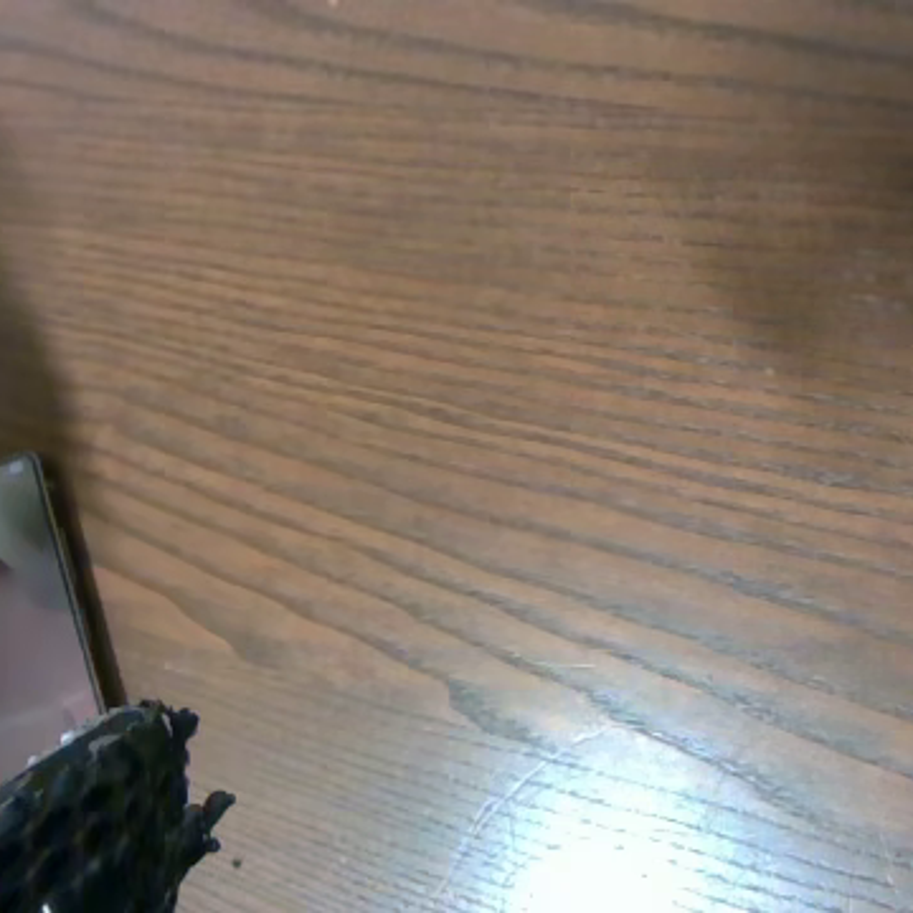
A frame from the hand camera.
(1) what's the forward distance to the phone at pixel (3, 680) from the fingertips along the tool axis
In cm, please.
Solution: 15.9 cm.
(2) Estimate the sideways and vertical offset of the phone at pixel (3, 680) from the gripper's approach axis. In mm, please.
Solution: 202 mm left, then 125 mm down.
